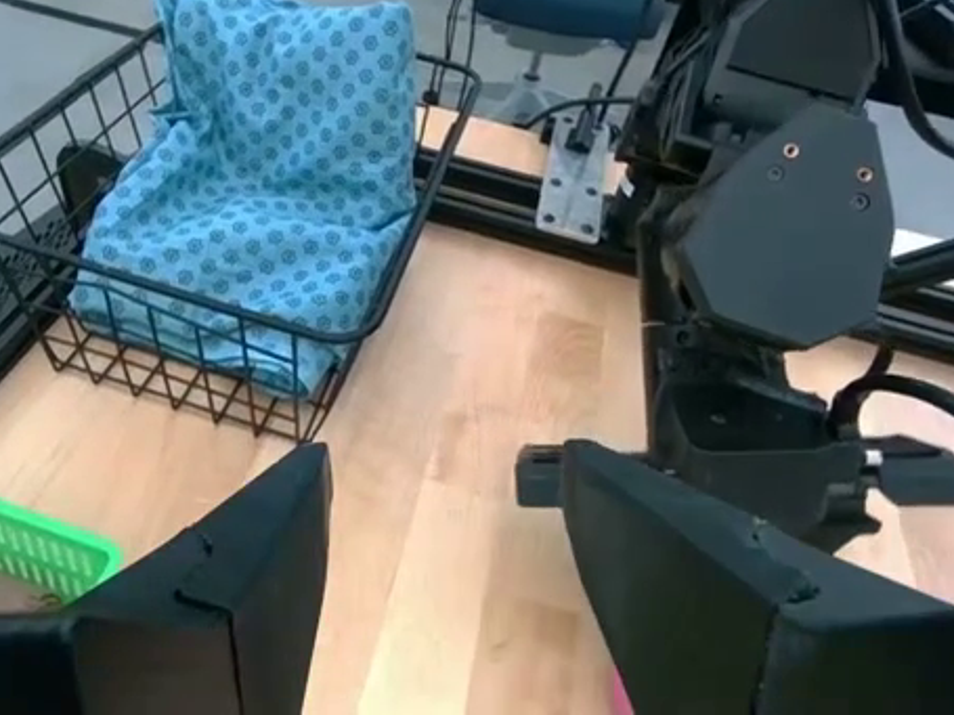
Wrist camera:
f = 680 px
Give me the side offset to the blue-green patterned cloth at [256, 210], measured from the fingertips. [inches]
3.6 inches to the left
The blue-green patterned cloth — depth, in inches?
~16.7 inches
